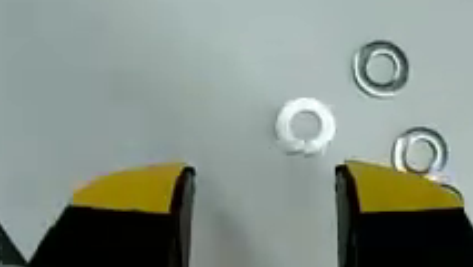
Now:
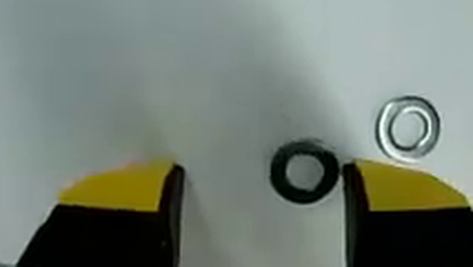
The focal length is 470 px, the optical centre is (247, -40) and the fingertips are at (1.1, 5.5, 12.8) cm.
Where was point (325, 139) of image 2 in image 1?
[311, 96]
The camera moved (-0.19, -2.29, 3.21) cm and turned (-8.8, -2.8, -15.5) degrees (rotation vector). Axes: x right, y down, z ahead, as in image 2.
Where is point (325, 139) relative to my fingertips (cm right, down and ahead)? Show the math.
Match in image 1: (311, 96)
Lens distortion: large, but it mostly cancels out here
With the camera's turn undone = (311, 96) rotated by (8.8, 2.8, 15.5) degrees = (304, 37)
Shift in y = 37 - 139 = -102 px
Pixels from centre = 37 - (-40) = 77 px
Depth = (focal length · move down - pixels from centre · move ahead) / shift = (470 · (-2.29) - 77 · 3.21) / (-102) = (-1076.3 - 247.17) / (-102) = -1323.47 / (-102) = 13.0 cm
Right of the camera ≈ 2.3 cm
Down from the camera ≈ 5.3 cm
From the fingertips = (right, down, depth) - fingertips = (2.3, 5.3, 13.0) - (1.1, 5.5, 12.8) = (1.2, -0.2, 0.2) cm
Between the fingers? yes
